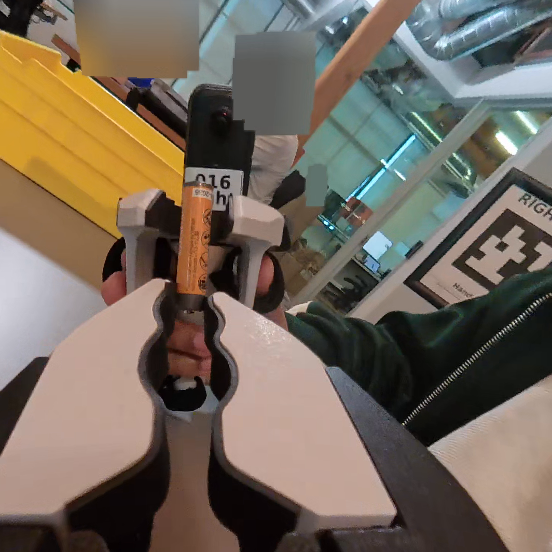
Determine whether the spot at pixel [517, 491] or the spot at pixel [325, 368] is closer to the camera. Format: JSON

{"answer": "spot at pixel [325, 368]"}

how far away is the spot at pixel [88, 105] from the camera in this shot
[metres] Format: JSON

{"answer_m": 0.390}

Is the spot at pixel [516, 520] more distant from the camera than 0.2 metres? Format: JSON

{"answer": true}

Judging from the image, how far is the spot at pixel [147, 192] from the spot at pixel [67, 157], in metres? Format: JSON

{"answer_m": 0.314}

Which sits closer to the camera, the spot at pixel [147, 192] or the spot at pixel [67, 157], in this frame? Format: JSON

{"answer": "spot at pixel [147, 192]"}

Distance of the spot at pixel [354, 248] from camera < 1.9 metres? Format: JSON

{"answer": false}

